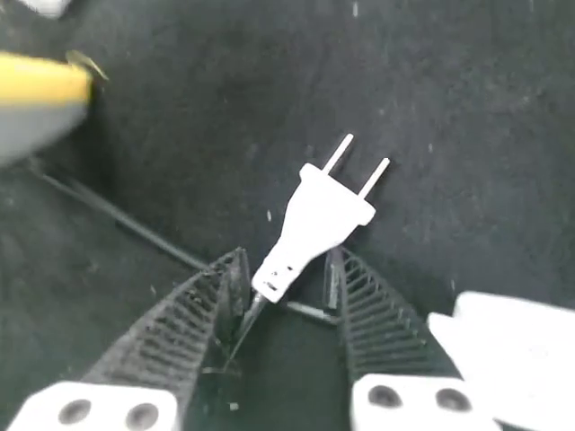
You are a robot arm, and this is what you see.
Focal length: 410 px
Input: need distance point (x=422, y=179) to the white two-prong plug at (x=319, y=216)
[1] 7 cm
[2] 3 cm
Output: 2
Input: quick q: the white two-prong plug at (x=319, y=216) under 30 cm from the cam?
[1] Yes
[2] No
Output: 1
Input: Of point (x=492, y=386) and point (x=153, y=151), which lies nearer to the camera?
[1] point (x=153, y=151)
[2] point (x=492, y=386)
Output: 2
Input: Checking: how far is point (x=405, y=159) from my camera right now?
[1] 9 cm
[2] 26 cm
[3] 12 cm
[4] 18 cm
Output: 3
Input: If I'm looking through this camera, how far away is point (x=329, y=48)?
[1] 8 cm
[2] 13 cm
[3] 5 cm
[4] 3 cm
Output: 2
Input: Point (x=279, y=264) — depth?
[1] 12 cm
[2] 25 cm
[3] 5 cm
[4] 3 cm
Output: 1
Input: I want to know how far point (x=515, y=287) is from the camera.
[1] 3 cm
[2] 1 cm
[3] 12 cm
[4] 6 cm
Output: 3
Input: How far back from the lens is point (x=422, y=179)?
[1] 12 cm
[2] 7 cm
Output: 1
